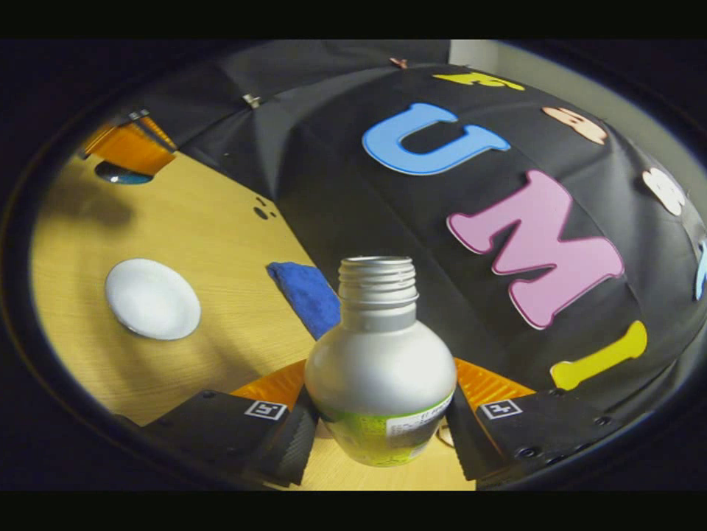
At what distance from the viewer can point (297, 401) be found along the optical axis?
8.7cm

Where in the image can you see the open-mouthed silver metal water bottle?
(380, 369)

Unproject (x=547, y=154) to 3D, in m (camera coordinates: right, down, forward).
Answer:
(0.525, -0.379, 0.445)

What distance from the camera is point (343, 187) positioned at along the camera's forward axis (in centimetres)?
68.1

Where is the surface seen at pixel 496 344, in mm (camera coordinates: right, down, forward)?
(323, 198, 453)

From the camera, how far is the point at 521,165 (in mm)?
473

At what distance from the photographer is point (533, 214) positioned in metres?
0.448

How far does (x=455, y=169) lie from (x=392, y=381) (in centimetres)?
63.0

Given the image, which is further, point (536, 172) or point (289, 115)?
point (289, 115)

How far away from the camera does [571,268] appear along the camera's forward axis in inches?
15.26

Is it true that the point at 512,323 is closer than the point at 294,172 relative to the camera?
Yes

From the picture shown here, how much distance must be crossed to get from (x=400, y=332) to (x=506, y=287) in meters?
0.491

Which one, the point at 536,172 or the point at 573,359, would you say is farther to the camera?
the point at 536,172

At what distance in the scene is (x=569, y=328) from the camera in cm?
36.6

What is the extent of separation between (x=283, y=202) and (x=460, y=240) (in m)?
0.544

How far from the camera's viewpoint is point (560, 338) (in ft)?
1.229

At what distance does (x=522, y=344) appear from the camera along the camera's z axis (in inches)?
16.57

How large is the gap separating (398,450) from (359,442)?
0.88 inches
